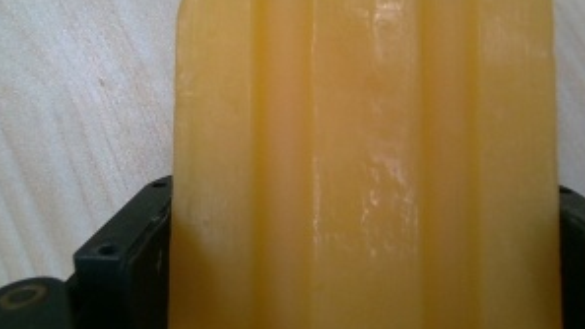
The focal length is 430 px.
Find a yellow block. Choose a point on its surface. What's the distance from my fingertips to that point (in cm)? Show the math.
Where the fingertips would meet: at (344, 198), depth ≈ 11.2 cm
Yellow block: at (363, 186), depth ≈ 7.3 cm
Ahead = object depth − fingertip depth = 7.3 − 11.2 = -3.9 cm
Right of the fingertips ≈ 0.0 cm
Down from the fingertips ≈ -0.5 cm
Straight-line distance = √(ahead² + right² + down²) = √((-3.9)² + 0.0² + (-0.5)²) = 3.9 cm
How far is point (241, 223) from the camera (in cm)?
7.5
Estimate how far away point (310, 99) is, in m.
0.07
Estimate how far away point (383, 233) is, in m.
0.07
